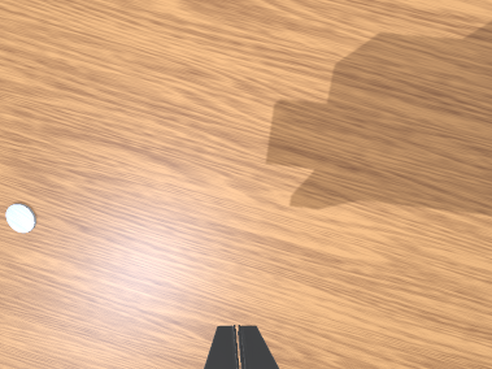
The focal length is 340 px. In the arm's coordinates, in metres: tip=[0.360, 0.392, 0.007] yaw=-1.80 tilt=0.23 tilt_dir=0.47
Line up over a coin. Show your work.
Coin: pixel (21, 217)
Where the gripper would land: (245, 260)
Offset right in the image: about -0.135 m
Offset up in the image: about 0.022 m
Image right, in the arm's axes = (cos(yaw), sin(yaw)) = (cos(-1.80), sin(-1.80)) = (-0.227, -0.974)
Image up, in the arm's axes = (-sin(yaw), cos(yaw)) = (0.974, -0.227)
Move = offset right * image right + offset up * image up = -0.135 * (-0.227, -0.974) + 0.022 * (0.974, -0.227) = (0.052, 0.126) m
Goal = tip + move = (0.360, 0.392) + (0.052, 0.126) = (0.412, 0.518) m
Length of the move = sqrt(0.052^2 + 0.126^2) = 0.136 m
Lined up before moving (within 0.02 m)? 0.136 >= 0.02, so no
